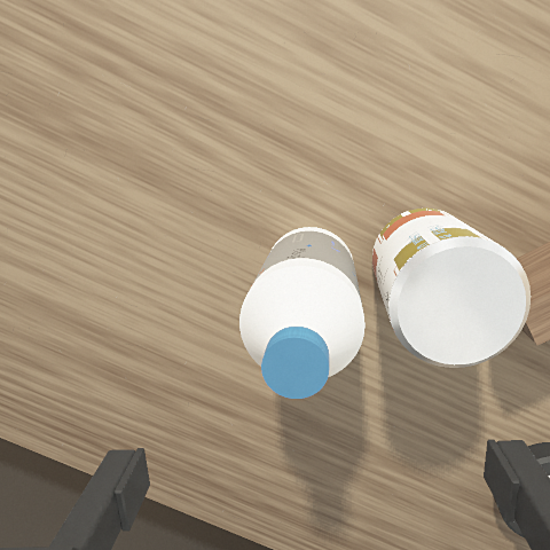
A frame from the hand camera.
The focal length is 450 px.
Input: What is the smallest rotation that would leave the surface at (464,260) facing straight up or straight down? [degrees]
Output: approximately 0 deg
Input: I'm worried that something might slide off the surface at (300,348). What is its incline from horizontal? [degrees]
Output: approximately 0 deg
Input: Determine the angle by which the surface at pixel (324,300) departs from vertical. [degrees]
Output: approximately 34 deg
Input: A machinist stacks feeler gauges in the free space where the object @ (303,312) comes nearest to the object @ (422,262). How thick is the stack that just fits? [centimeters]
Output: approximately 1.3 cm
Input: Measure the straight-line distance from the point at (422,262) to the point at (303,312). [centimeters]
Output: approximately 6.7 cm
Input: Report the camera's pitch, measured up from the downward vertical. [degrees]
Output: approximately 18 deg
